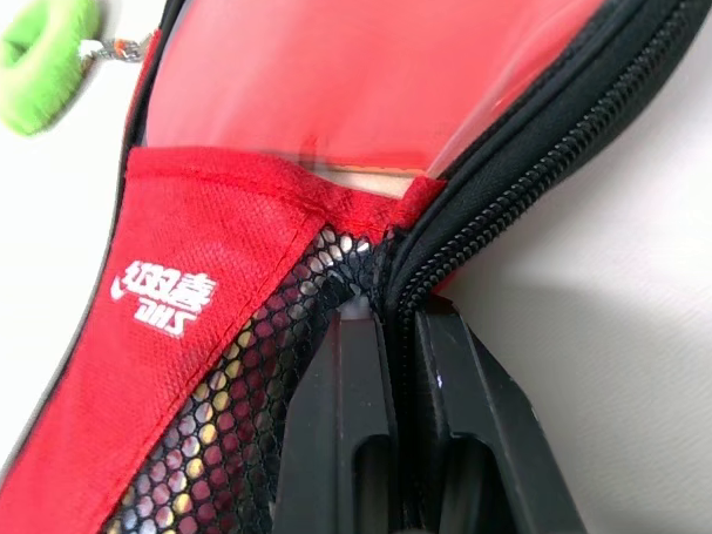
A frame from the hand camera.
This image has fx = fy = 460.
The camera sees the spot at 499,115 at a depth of 0.079m.
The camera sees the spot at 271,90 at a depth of 0.128m.
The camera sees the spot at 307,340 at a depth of 0.094m.
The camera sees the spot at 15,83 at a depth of 0.219m.
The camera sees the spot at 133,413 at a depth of 0.098m.
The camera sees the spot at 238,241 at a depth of 0.104m.
